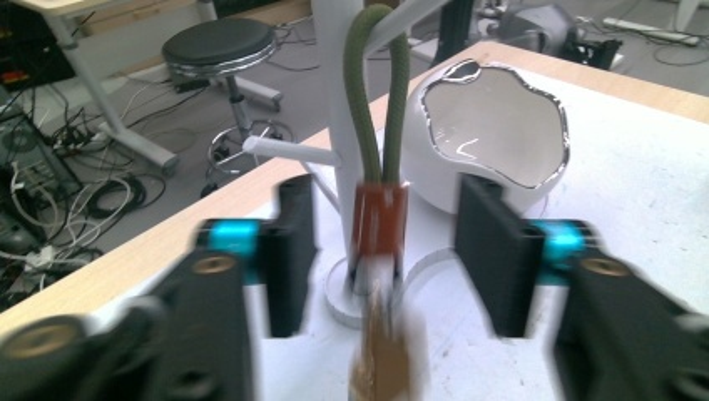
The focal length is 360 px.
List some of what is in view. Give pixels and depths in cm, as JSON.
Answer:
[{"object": "green-looped keychain", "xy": [380, 167], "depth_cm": 13.5}]

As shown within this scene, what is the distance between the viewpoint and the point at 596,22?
2361 millimetres

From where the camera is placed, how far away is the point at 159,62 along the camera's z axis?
6.754ft

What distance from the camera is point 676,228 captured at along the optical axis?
1.019ft

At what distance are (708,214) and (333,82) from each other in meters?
0.37

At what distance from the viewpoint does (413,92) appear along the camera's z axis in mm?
279

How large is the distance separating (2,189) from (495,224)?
1.47 m

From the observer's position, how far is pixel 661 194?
13.37 inches

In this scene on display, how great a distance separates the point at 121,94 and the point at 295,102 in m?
0.93

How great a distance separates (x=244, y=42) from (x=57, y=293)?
0.82 metres

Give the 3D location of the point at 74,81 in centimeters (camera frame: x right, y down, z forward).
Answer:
(-142.9, -61.1, 183.4)

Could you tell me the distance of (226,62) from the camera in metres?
0.92

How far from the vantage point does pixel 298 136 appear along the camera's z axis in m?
1.52

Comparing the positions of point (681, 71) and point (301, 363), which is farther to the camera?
point (681, 71)

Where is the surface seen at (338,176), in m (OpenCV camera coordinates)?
(-0.008, -0.012, 0.186)

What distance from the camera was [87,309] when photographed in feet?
0.94

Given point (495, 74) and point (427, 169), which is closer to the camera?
point (427, 169)

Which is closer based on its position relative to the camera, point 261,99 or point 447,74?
point 447,74
